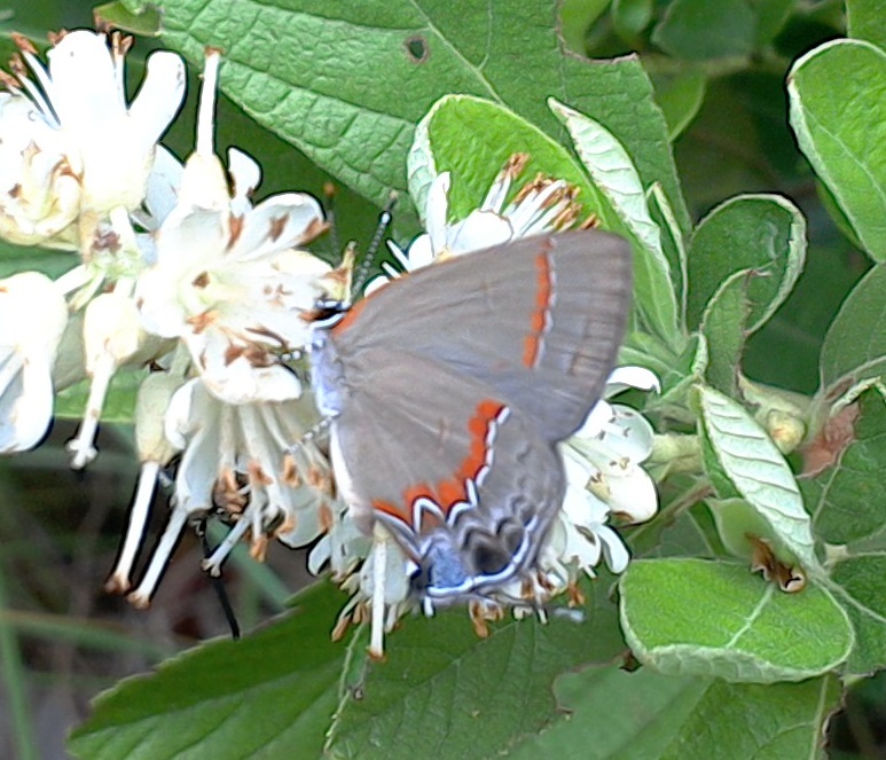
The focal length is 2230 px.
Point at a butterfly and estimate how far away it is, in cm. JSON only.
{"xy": [470, 399], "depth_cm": 9.8}
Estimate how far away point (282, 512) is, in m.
0.10
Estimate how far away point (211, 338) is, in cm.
9.7
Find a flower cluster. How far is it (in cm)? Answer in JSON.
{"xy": [585, 454], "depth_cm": 10.6}
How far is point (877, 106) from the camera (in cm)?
10.9
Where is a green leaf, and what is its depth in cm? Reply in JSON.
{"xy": [630, 214], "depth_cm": 10.4}
